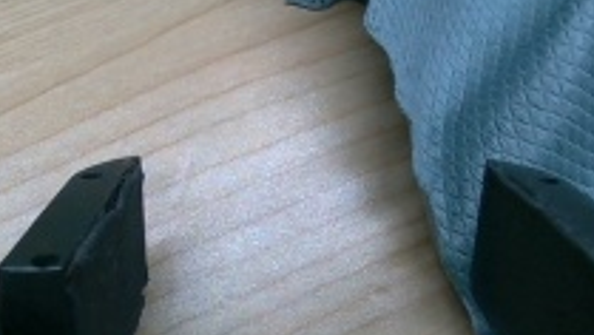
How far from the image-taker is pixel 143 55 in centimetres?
13.2

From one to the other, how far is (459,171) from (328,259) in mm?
28

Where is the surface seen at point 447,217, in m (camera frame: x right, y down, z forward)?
(0.023, 0.008, 0.098)

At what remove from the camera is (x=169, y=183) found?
4.58 inches

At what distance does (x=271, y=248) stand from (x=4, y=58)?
2.84 inches

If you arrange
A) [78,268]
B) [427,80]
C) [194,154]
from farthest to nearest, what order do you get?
[194,154] → [427,80] → [78,268]

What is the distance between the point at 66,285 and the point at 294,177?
6.1 cm

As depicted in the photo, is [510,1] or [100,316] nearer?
[100,316]

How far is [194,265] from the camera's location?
0.355 ft

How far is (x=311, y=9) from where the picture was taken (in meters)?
0.142

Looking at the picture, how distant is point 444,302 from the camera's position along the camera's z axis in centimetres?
10.8

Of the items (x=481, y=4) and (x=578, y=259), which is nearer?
(x=578, y=259)

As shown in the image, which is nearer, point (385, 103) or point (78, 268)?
point (78, 268)

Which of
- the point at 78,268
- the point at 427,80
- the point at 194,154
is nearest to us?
the point at 78,268

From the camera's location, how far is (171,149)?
4.73 inches

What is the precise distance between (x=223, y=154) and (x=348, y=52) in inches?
1.47

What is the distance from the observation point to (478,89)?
0.334 ft

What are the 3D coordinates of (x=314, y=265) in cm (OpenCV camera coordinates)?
(0.3, 1.7, 11.0)

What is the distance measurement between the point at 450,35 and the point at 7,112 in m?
0.087

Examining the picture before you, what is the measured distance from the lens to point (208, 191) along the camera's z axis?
116 millimetres

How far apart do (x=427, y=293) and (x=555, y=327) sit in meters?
0.034

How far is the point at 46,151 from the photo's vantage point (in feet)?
0.386

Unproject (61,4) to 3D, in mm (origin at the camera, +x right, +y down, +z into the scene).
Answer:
(-54, -38, 138)
